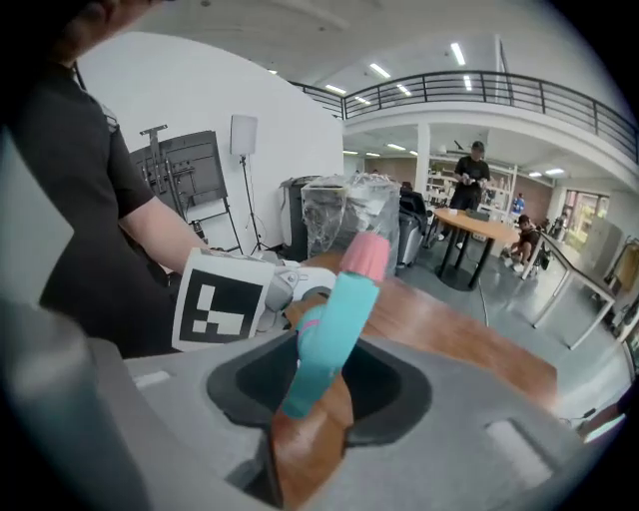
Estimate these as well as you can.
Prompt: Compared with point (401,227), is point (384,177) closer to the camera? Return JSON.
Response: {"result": true}

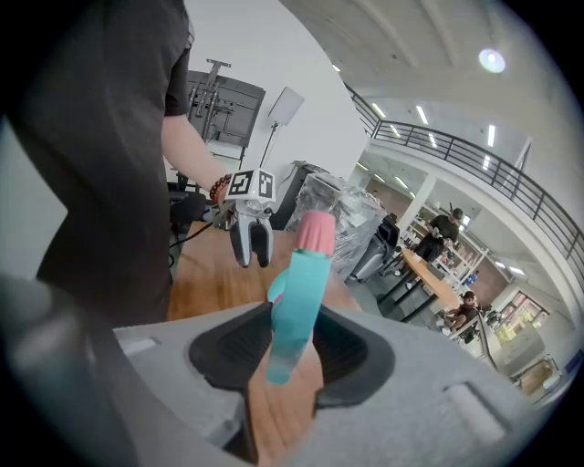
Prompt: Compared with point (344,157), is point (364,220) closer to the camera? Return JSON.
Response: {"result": true}

